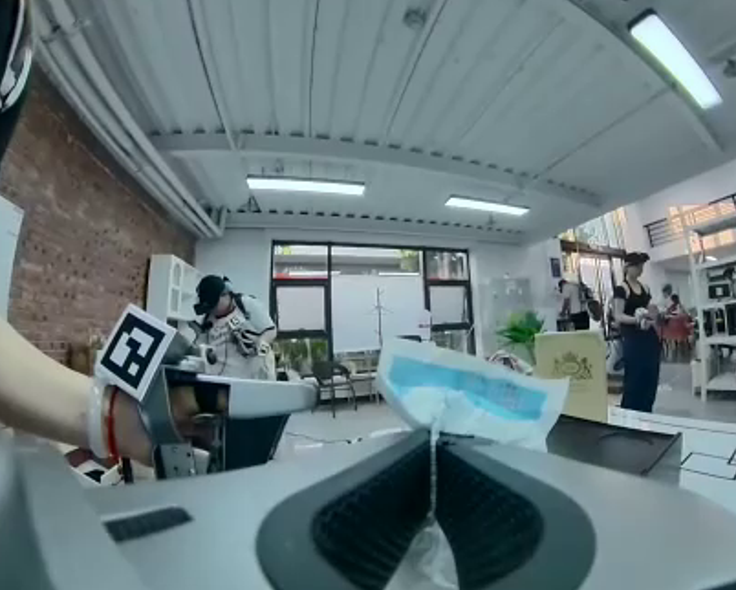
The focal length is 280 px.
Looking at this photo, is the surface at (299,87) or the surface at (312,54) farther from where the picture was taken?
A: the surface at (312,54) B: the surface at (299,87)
B: the surface at (299,87)
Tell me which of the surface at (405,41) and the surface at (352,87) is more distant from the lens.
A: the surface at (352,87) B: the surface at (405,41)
A: the surface at (352,87)
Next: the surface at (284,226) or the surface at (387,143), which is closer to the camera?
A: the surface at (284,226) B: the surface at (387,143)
B: the surface at (387,143)
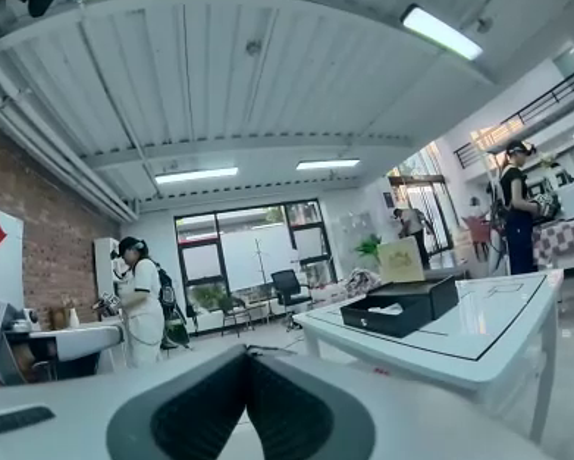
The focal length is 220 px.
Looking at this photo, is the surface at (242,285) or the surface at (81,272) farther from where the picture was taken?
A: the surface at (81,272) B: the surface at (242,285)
B: the surface at (242,285)
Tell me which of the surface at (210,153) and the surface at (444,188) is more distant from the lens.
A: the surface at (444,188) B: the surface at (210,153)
A: the surface at (444,188)
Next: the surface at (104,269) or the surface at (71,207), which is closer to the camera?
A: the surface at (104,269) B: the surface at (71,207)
B: the surface at (71,207)
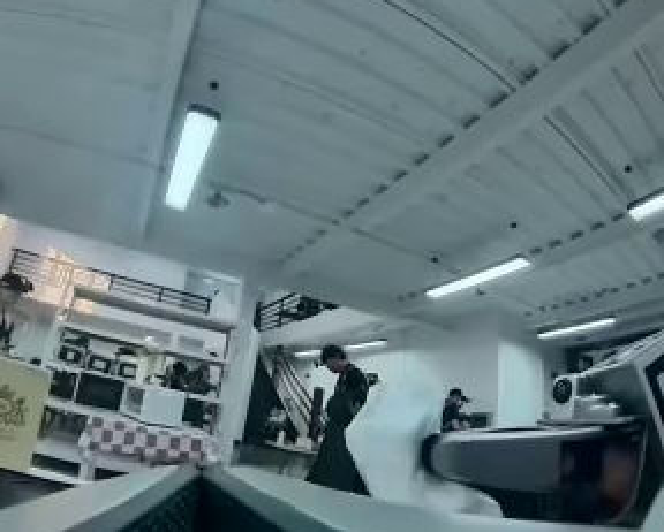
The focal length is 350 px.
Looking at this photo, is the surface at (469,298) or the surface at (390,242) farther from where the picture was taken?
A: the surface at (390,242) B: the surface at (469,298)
B: the surface at (469,298)
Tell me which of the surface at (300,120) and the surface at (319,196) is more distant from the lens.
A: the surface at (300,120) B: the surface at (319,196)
B: the surface at (319,196)
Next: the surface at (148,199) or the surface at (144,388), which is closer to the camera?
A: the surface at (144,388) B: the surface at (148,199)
A: the surface at (144,388)
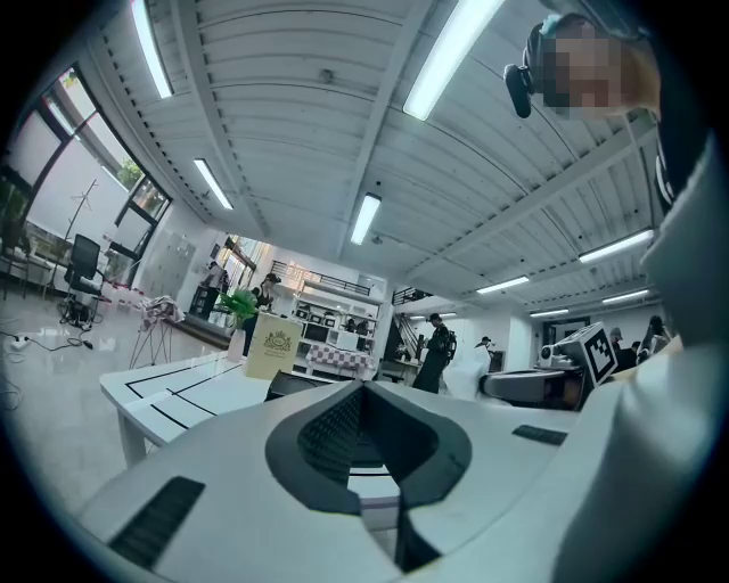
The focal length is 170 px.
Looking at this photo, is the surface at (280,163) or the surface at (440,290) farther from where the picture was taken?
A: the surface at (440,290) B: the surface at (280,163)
A: the surface at (440,290)
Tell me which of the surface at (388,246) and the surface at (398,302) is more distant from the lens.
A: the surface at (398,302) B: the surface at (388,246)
A: the surface at (398,302)
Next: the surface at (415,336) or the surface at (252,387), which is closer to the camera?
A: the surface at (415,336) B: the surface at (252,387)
B: the surface at (252,387)
